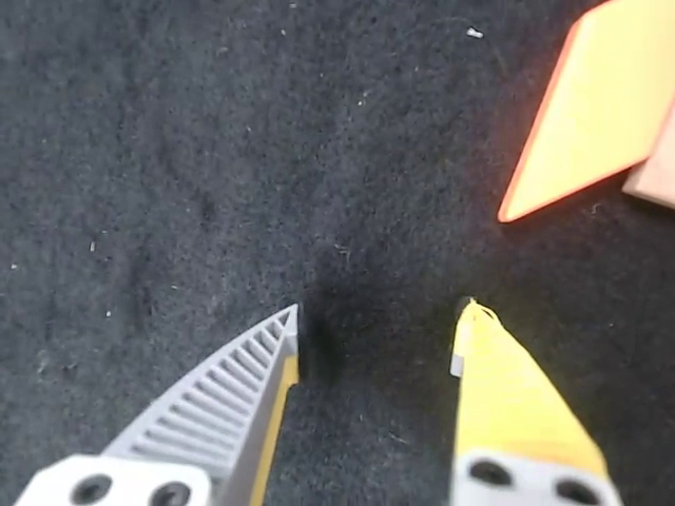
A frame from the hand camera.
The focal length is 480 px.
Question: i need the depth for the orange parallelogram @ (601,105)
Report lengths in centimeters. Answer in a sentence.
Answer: The depth of the orange parallelogram @ (601,105) is 10.9 cm.

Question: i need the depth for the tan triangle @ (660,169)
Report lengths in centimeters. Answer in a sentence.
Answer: The depth of the tan triangle @ (660,169) is 10.7 cm.

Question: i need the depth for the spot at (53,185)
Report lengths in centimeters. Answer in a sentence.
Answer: The depth of the spot at (53,185) is 13.1 cm.

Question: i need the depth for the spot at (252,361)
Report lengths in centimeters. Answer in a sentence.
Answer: The depth of the spot at (252,361) is 10.2 cm.

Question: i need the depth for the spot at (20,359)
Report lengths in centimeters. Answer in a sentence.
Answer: The depth of the spot at (20,359) is 13.7 cm.

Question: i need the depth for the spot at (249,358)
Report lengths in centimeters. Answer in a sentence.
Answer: The depth of the spot at (249,358) is 10.3 cm.

